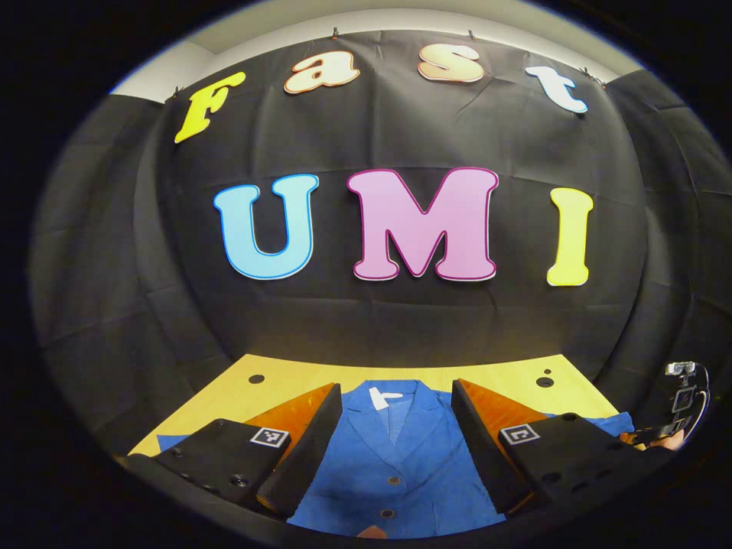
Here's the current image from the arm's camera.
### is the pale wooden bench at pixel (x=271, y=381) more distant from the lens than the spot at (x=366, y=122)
yes

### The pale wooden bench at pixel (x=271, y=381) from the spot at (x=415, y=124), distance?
About 91.1 centimeters, straight-line.

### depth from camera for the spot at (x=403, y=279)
Roughly 61.4 centimeters.

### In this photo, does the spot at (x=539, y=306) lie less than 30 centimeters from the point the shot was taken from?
no

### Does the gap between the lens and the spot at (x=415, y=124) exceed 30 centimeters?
yes

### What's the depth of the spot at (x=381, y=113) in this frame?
50.7 centimeters, roughly.

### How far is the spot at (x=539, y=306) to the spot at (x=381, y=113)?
Just about 73.2 centimeters.

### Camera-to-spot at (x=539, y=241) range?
Estimated at 50.3 centimeters.

